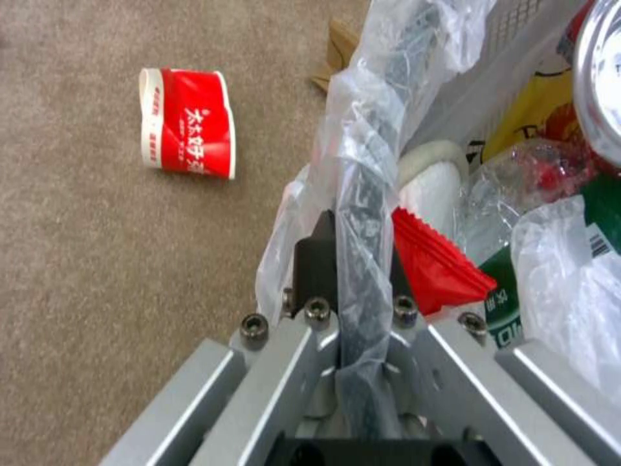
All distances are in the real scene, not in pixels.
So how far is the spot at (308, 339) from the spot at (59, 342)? ~357 mm.
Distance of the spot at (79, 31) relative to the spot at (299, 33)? ~341 mm.
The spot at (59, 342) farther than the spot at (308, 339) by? ~239 mm.
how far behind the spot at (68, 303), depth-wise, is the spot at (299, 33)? ~213 mm.
